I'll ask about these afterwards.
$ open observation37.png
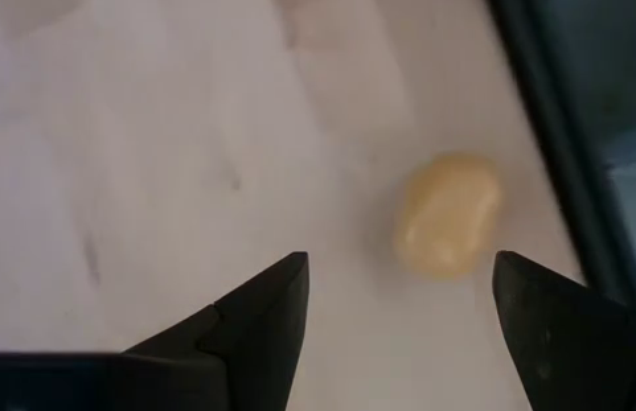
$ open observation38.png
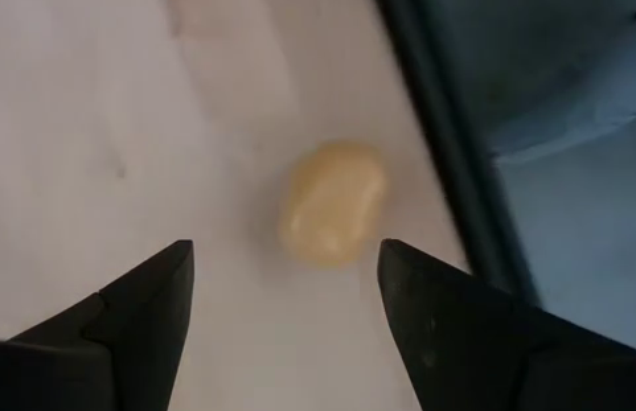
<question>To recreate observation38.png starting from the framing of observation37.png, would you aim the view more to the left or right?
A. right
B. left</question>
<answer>A</answer>
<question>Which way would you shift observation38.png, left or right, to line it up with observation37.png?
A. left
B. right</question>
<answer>B</answer>
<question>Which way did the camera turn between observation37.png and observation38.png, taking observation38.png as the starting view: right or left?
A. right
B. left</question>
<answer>B</answer>
